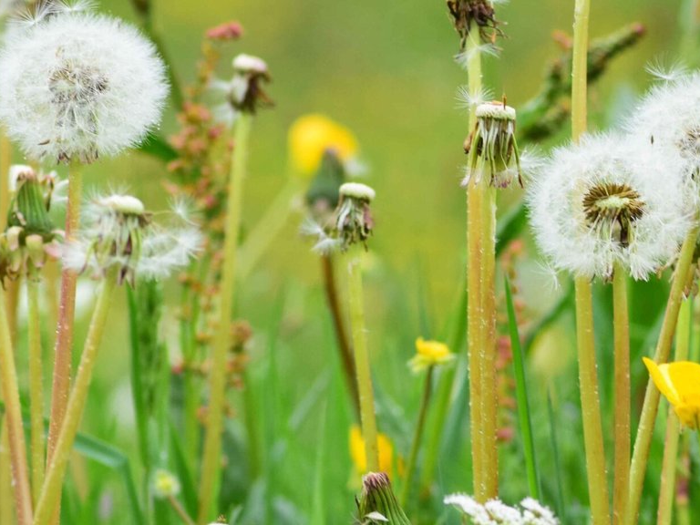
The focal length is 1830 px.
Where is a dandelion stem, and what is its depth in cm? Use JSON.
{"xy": [64, 317], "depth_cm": 46.9}
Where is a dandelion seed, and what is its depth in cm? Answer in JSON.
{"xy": [77, 87], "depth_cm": 46.2}
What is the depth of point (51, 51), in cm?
46.7
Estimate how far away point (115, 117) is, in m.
0.464
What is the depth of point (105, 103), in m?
0.465
